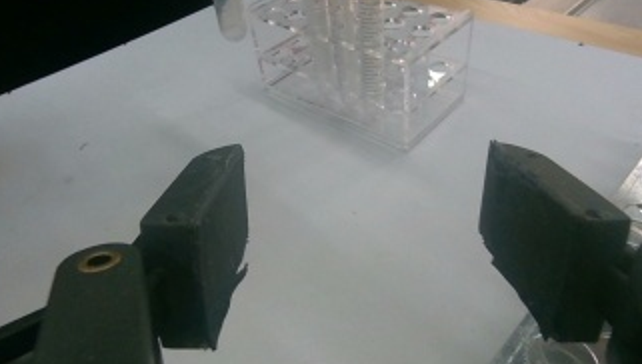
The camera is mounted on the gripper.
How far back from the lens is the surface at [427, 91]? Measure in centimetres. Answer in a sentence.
The surface at [427, 91] is at a depth of 29.7 centimetres.
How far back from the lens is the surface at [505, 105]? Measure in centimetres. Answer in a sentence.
The surface at [505, 105] is at a depth of 33.6 centimetres.
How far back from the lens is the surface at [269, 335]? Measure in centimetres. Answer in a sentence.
The surface at [269, 335] is at a depth of 22.0 centimetres.
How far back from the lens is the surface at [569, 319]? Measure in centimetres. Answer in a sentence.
The surface at [569, 319] is at a depth of 7.6 centimetres.
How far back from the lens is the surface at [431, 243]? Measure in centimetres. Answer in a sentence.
The surface at [431, 243] is at a depth of 25.0 centimetres.
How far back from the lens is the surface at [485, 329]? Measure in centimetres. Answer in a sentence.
The surface at [485, 329] is at a depth of 20.9 centimetres.
